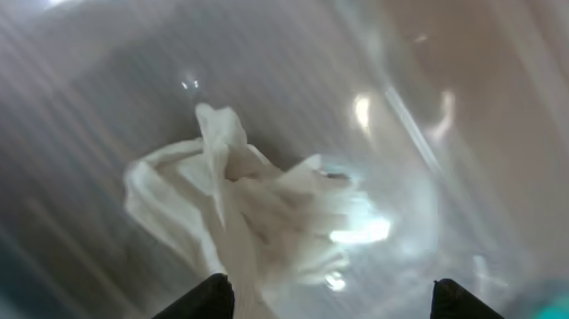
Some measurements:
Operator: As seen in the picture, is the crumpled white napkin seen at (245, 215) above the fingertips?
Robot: Yes.
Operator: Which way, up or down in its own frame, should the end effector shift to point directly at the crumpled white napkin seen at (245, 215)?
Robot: In the gripper's own frame, the vertical direction toward the crumpled white napkin seen at (245, 215) is down.
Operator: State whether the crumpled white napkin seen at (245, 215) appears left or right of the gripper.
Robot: Relative to the end effector, the crumpled white napkin seen at (245, 215) falls on the left.
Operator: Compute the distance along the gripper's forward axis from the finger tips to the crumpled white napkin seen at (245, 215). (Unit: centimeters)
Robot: In the gripper's forward direction, the gap from the tips to the crumpled white napkin seen at (245, 215) measures 6.7 centimeters.
